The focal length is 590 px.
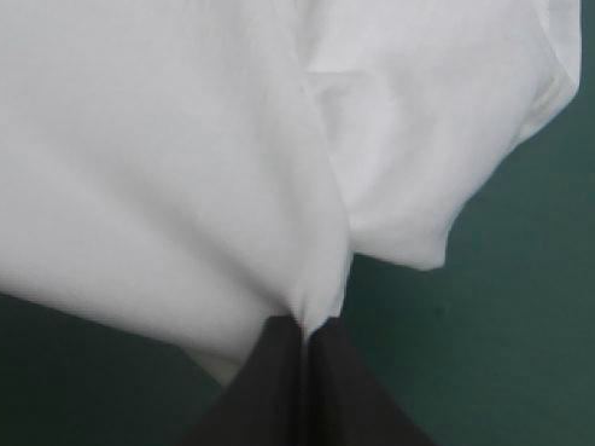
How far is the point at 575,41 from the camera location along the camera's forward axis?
8.90 inches

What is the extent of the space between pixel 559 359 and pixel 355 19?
0.147 meters

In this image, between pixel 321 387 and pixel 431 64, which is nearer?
pixel 321 387

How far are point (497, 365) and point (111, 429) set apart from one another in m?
0.152

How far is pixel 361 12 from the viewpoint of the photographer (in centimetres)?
20.8

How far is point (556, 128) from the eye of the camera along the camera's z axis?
232 mm

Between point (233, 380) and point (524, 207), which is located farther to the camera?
point (524, 207)

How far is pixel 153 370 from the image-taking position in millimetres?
238

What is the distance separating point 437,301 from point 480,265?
0.022 m

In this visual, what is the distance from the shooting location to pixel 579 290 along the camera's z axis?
0.753 feet

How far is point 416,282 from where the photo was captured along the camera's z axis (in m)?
0.234

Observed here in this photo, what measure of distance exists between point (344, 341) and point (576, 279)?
0.157m

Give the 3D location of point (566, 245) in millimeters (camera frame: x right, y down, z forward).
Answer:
(103, 9, 230)

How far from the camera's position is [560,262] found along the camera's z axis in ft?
0.756

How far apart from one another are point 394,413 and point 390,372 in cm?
15.4

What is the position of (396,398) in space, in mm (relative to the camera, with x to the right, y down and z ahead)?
(38, 67, 233)

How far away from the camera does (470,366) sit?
231mm

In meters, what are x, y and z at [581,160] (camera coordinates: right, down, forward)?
(0.109, -0.024, 0.231)

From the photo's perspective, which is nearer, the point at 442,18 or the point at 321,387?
the point at 321,387

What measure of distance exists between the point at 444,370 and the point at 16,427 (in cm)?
16.9

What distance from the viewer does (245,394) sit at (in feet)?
0.290
